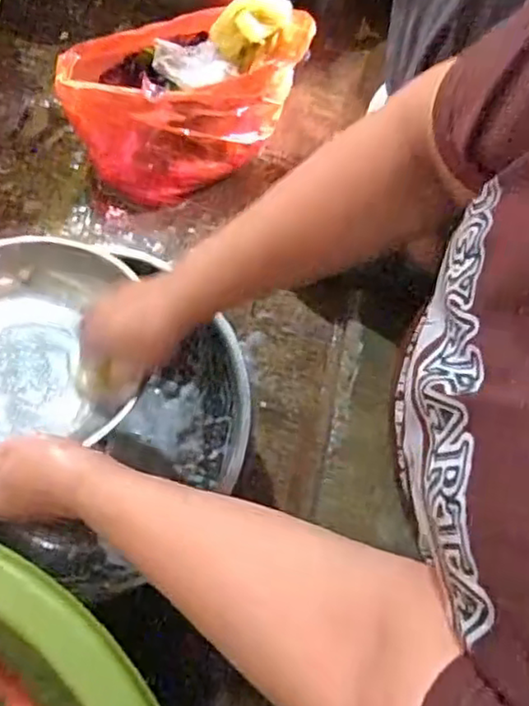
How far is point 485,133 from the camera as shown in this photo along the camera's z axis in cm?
31.1

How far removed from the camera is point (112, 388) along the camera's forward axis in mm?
556

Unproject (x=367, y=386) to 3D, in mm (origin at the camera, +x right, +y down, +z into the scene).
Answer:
(109, 31, 736)

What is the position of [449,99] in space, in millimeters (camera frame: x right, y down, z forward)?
(103, -144, 355)

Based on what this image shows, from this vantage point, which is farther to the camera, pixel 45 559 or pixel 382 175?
pixel 45 559

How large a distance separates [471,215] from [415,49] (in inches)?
8.24

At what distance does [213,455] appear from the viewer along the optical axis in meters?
0.710

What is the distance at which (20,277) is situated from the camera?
61.2 cm

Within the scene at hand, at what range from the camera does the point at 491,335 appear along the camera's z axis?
27.3 centimetres

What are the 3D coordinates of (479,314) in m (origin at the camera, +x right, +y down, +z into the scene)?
(0.089, -0.018, 0.282)

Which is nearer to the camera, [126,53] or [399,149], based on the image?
[399,149]

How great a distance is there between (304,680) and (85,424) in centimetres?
29.7

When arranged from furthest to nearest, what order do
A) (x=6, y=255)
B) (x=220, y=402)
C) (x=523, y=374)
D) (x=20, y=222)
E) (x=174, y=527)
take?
(x=20, y=222), (x=220, y=402), (x=6, y=255), (x=174, y=527), (x=523, y=374)

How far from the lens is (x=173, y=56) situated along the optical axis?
0.755 m

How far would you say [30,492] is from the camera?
1.445 feet

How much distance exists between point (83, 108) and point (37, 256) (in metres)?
0.240

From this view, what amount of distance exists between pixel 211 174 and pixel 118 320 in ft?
1.290

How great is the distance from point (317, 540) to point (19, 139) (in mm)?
743

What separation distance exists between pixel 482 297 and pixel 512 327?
0.024m

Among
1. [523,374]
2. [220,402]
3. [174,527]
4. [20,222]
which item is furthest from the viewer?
[20,222]

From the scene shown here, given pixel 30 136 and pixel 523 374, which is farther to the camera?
pixel 30 136

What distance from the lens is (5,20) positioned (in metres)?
0.907

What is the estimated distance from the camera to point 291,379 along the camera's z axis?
2.537 ft
